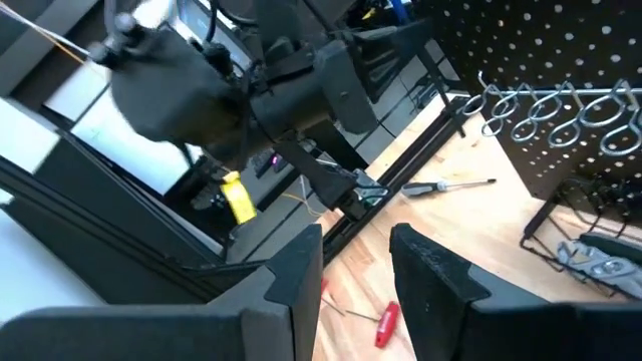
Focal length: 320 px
fingertip line-up move for the basket seen at column 592, row 255	right 11.7 inches, then down 6.1 inches
forward distance from the jaw tips along the gripper's pointing direction to the basket seen at column 592, row 255	8.8 inches
